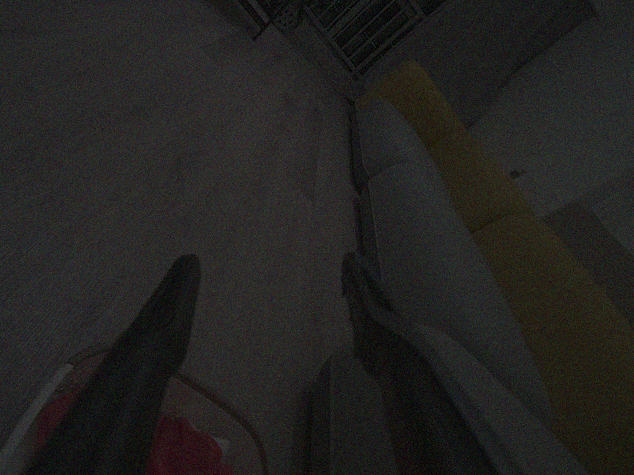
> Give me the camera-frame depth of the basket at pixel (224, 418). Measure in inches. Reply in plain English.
Close to 19.2 inches.
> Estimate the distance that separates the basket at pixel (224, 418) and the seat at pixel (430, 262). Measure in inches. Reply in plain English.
Approximately 35.6 inches.
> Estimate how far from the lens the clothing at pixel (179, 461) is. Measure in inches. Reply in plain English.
I'd estimate 16.3 inches.
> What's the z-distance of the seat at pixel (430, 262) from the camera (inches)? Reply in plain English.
I'd estimate 48.3 inches.
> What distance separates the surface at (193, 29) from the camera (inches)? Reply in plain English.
Looks like 57.8 inches.
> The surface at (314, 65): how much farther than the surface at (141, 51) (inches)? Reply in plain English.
83.7 inches farther.
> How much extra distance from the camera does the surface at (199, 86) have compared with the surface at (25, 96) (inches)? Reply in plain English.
By about 23.9 inches.
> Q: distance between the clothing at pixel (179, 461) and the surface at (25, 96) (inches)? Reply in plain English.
Approximately 28.2 inches.
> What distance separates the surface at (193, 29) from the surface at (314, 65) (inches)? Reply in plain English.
The distance is about 74.7 inches.
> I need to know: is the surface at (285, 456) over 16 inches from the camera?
Yes
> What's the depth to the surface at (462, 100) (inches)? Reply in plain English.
That's 139.7 inches.
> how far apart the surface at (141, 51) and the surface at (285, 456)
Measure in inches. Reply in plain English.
Around 46.3 inches.
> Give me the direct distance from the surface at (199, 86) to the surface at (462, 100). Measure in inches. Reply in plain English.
119.5 inches
